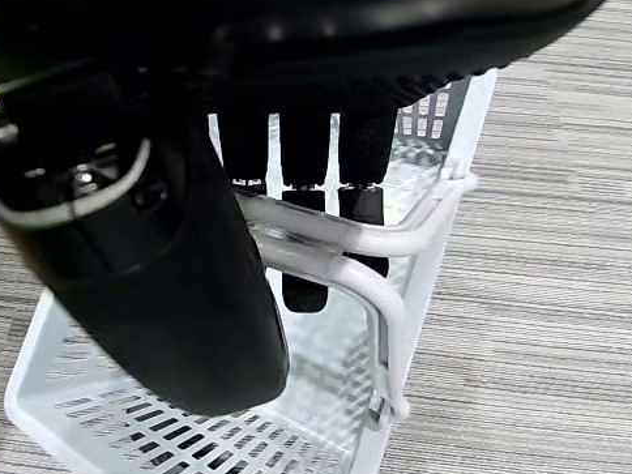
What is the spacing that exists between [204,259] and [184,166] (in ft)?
0.051

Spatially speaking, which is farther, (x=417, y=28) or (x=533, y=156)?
(x=533, y=156)

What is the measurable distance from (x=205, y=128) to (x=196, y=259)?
0.070 feet

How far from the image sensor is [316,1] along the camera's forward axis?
0.153 feet

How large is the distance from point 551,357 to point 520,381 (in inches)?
2.74

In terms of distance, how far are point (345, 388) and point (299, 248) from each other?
0.347 m

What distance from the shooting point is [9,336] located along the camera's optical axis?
1.964ft

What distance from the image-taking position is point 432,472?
574 millimetres

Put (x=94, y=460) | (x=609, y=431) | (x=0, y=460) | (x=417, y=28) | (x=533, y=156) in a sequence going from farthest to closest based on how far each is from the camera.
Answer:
(x=533, y=156), (x=609, y=431), (x=0, y=460), (x=94, y=460), (x=417, y=28)

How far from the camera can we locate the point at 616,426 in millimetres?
620

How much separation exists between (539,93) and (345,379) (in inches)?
33.73

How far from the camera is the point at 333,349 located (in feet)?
1.331

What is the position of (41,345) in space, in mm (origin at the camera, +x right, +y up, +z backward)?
(-198, -78, -266)

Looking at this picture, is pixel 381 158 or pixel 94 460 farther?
pixel 94 460

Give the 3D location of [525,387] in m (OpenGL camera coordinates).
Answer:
(0.315, -0.228, -0.638)

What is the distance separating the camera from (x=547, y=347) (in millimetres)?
670

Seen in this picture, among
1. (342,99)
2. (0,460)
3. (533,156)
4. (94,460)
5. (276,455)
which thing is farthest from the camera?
(533,156)

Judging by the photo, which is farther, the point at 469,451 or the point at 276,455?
the point at 469,451

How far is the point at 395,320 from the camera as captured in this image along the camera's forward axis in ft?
0.388

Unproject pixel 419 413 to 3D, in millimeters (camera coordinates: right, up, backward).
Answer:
(152, -262, -609)

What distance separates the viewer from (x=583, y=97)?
950mm

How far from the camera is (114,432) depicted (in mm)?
264

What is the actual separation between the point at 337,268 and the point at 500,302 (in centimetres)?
68.3
